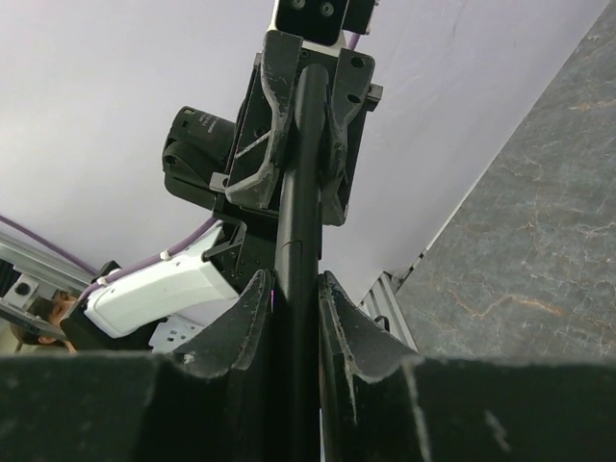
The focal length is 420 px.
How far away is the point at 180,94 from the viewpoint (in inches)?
26.14

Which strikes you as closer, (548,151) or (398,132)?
(548,151)

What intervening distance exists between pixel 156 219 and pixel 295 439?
2.291ft

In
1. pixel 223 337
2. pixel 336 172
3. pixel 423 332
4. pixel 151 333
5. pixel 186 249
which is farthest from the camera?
pixel 423 332

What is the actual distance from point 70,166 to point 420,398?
0.80 m

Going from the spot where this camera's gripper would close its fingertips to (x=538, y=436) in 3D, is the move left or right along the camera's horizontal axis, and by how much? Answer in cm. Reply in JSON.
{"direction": "right", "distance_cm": 2.1}

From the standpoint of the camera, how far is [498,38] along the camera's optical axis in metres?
0.65

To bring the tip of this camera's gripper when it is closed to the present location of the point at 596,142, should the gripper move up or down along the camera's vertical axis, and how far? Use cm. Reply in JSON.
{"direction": "up", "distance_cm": 11.5}

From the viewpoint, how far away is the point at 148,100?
666mm

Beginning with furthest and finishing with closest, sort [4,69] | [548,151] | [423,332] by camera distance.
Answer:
[4,69]
[423,332]
[548,151]

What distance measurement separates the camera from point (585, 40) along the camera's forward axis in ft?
1.88

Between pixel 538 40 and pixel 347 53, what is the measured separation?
1.877 feet

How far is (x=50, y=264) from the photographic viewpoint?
740 millimetres

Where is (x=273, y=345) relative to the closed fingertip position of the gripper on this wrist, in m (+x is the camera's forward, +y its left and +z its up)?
(-0.035, 0.005, -0.014)

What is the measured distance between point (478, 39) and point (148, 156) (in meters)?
0.56

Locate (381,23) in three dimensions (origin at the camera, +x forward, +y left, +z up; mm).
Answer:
(637, -112, 317)

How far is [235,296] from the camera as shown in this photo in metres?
0.38

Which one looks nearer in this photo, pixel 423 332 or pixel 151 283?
pixel 151 283

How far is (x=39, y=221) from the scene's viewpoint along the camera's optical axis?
28.88 inches

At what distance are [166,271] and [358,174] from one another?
1.389ft

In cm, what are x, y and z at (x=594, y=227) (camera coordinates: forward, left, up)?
(41.2, -28.2, 0.3)

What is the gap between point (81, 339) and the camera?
1.470ft

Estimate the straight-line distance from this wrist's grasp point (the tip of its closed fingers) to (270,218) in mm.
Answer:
191

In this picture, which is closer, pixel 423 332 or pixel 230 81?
pixel 423 332

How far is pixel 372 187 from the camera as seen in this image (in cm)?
73.2

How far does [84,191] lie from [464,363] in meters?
0.80

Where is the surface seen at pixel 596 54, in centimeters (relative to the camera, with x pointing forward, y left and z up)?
(54.0, -37.2, 22.8)
